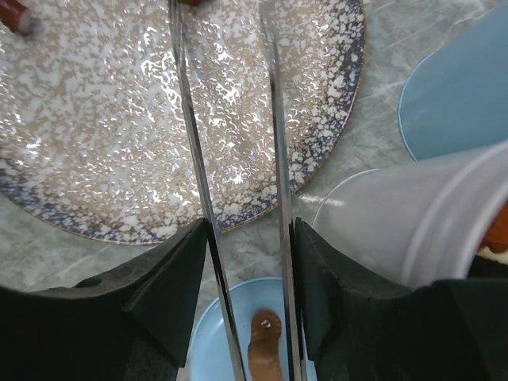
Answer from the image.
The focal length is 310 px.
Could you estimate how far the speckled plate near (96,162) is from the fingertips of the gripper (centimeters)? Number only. 12.6
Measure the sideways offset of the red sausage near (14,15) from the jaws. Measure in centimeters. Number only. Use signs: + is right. -14.8
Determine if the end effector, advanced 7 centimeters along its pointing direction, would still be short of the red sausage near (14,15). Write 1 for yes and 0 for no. 1
